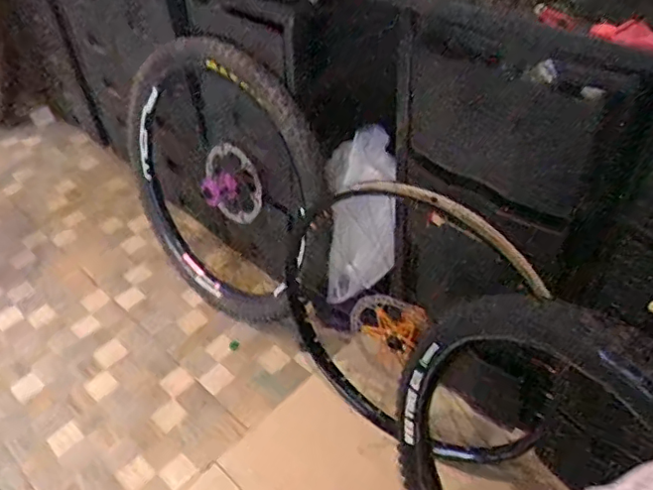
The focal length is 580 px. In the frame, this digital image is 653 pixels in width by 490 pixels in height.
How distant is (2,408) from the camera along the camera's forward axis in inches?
55.25

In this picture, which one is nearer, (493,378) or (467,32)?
(467,32)

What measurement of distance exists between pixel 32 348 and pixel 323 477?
0.858m

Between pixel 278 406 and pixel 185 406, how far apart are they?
24.4cm

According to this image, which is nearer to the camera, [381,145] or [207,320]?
[381,145]

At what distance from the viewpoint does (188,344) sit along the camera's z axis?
4.942ft

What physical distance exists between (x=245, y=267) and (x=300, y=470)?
677 mm

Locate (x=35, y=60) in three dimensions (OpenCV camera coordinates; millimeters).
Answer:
(-1121, -712, 2218)

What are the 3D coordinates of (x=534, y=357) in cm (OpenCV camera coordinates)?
(35.7, 19.4, 99.1)

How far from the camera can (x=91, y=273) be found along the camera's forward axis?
1727 mm

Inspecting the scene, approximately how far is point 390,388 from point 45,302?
102.2 cm

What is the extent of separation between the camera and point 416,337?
1060 millimetres

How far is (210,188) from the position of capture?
142.5 centimetres

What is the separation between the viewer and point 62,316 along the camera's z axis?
5.300 feet

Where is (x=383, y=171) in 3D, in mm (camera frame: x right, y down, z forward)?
(118, -152, 1189)

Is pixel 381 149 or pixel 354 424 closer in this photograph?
pixel 381 149

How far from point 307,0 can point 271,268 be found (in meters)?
0.794

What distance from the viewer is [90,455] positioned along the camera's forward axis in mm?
1296

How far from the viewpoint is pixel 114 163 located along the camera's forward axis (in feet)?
7.310

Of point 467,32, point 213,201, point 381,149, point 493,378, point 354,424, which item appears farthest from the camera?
point 213,201

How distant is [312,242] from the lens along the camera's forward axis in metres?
1.246

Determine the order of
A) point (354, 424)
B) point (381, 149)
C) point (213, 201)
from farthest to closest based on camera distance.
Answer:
1. point (213, 201)
2. point (354, 424)
3. point (381, 149)

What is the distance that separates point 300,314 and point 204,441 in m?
0.365
